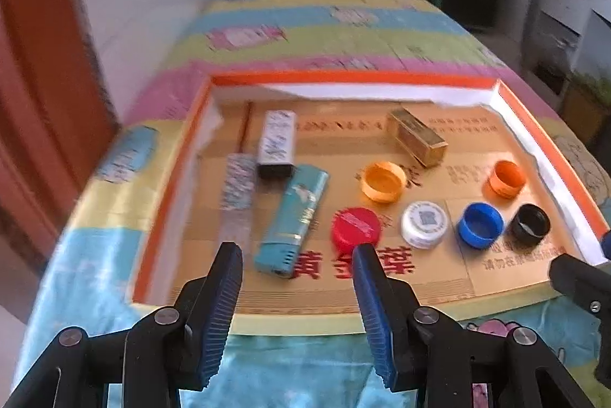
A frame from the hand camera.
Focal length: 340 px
the orange-rimmed cardboard tray at 350,79 → the yellow cap at 383,181 length: 12.3 cm
required jaw opening for the teal lighter: 2.2 cm
point-to-point distance the orange cap at 504,178–the gold box at 416,137: 8.1 cm
